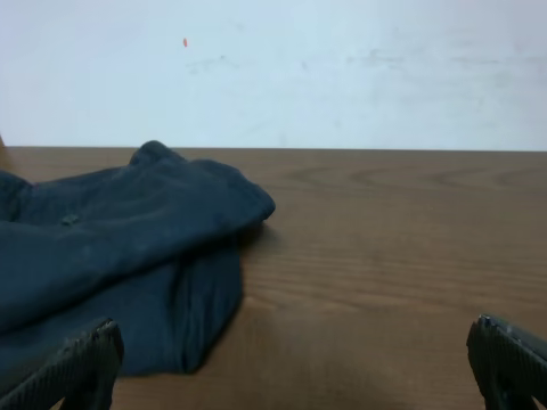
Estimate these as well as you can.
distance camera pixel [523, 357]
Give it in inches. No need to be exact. Approx. 3 in.
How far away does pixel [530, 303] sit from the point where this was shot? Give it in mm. Approx. 310 mm.
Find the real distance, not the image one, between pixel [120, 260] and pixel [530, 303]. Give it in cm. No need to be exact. Approx. 34 cm.
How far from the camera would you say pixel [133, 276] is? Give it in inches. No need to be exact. Approx. 11 in.
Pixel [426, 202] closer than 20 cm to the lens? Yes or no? No.
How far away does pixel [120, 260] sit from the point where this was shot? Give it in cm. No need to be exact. Approx. 27 cm.
